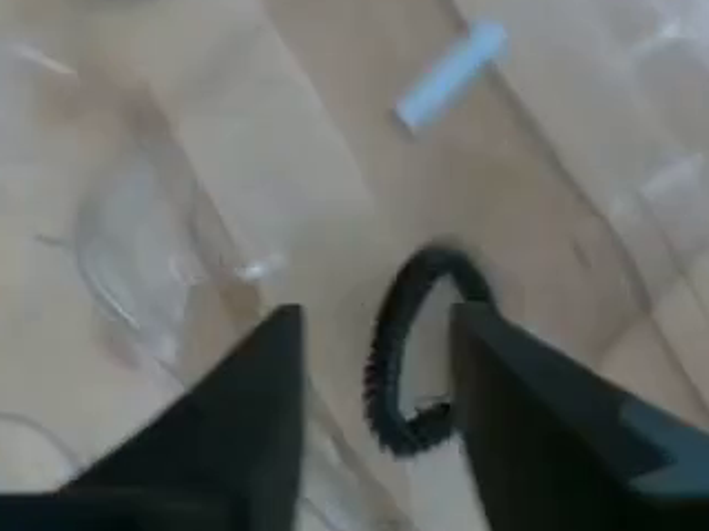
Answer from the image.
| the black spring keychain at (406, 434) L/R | right |
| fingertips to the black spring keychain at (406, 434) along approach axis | 83 millimetres |
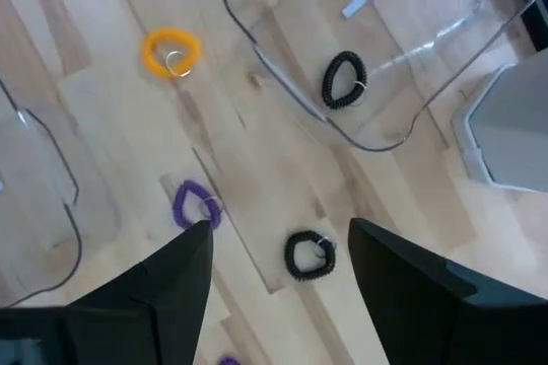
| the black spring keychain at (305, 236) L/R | right |
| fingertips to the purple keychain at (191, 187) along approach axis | 206 millimetres |
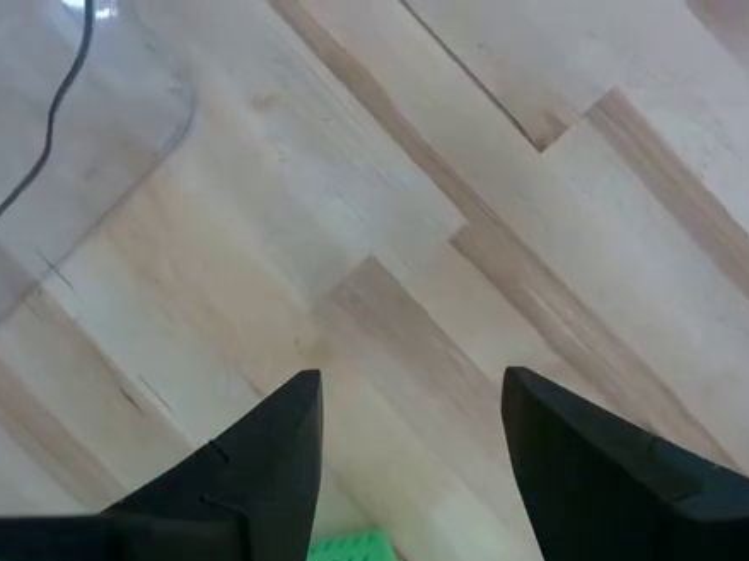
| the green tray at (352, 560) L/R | left |
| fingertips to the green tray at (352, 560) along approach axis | 95 millimetres |
